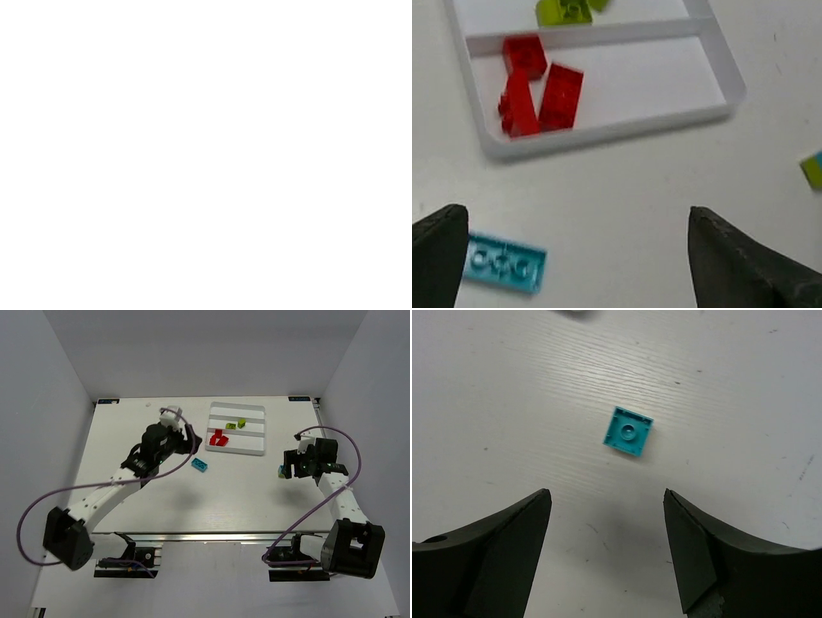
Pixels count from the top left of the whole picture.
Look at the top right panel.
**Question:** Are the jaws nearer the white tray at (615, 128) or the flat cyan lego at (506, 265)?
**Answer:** the flat cyan lego

